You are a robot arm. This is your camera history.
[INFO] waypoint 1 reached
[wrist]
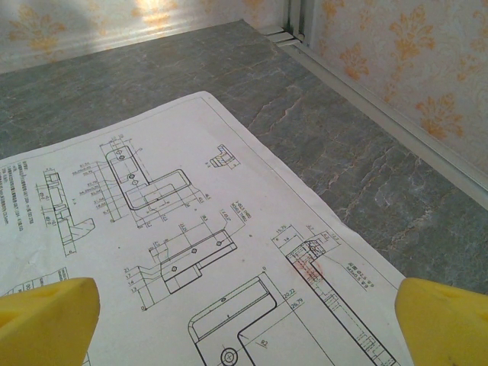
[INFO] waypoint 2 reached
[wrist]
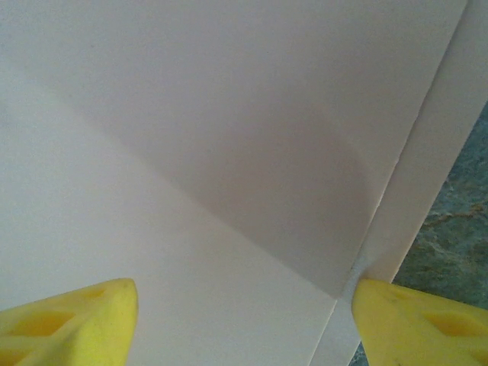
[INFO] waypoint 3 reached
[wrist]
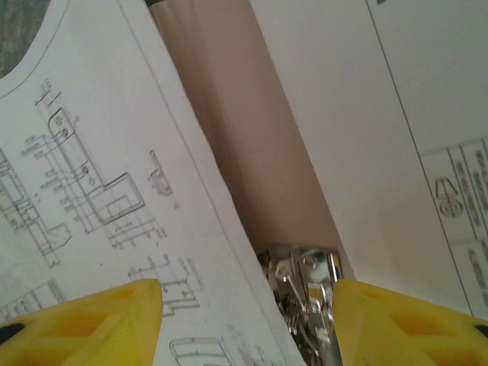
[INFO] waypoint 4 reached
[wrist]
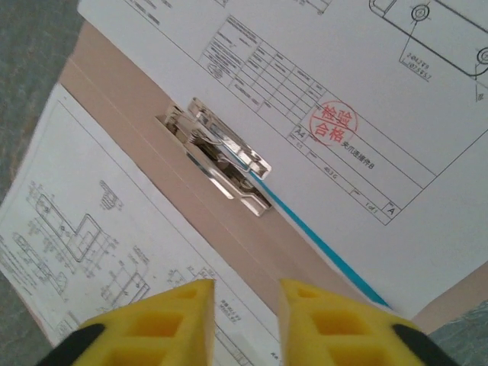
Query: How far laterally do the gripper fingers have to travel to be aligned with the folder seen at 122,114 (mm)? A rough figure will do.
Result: left 94
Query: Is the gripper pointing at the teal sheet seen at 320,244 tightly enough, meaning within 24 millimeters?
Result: no
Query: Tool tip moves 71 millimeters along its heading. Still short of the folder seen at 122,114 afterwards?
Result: yes
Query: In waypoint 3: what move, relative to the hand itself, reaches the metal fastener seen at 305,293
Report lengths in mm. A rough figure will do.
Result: right 24, down 25, forward 22
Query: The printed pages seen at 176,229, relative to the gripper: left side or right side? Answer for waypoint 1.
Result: left
